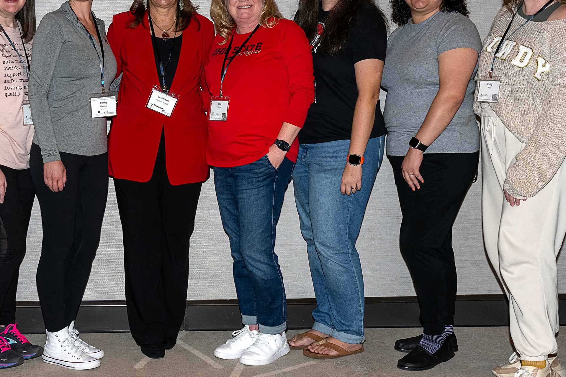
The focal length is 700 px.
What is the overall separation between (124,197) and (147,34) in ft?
2.46

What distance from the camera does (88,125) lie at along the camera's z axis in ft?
9.87

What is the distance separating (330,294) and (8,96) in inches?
70.0

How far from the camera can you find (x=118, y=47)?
3.13m

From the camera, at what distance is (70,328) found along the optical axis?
328cm

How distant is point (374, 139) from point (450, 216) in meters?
0.49

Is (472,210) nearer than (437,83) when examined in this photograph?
No

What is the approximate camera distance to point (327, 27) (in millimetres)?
3202

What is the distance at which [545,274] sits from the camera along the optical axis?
9.63ft

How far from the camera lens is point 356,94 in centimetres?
324

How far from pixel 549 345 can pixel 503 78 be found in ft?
3.51

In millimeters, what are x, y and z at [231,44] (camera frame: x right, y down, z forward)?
(-238, -656, 3169)

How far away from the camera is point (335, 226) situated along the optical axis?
129 inches

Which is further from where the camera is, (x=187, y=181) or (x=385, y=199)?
(x=385, y=199)

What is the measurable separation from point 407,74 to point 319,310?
4.11 feet

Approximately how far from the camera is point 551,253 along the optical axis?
2.92 m

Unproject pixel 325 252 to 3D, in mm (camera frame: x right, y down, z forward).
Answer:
(190, 294, 3330)

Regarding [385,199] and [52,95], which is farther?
[385,199]

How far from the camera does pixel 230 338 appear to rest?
3541 millimetres

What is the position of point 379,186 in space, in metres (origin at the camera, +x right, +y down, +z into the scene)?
(0.51, -0.02, 3.91)

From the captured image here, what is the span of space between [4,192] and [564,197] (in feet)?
7.55
